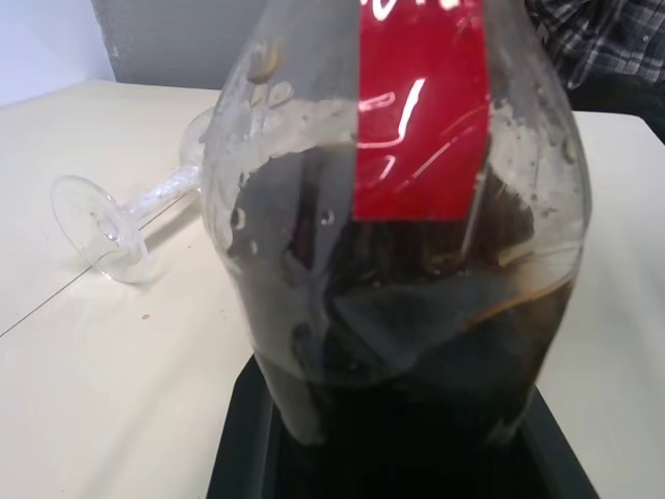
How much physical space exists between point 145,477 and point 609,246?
0.282 m

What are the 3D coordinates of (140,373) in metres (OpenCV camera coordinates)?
(-0.095, 0.062, 0.200)

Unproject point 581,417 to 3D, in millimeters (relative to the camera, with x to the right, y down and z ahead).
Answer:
(103, 71, 172)

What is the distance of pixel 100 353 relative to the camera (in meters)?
0.213

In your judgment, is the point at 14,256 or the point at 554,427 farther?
the point at 14,256

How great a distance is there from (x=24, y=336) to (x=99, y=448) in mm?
98

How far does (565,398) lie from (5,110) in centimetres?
74.5

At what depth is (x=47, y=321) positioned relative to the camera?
233 millimetres

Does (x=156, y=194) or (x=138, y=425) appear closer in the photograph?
(x=138, y=425)

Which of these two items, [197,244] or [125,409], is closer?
[125,409]

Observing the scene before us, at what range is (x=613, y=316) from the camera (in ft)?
0.712

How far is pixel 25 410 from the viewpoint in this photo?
18.6 centimetres

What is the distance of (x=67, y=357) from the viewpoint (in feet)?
0.694

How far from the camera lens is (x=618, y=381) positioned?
7.31 inches

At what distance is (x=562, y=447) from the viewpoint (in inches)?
2.59

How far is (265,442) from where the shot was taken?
6.5 cm

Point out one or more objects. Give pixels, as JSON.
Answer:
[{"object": "wine glass", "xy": [115, 224]}]

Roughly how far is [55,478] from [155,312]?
0.093 metres
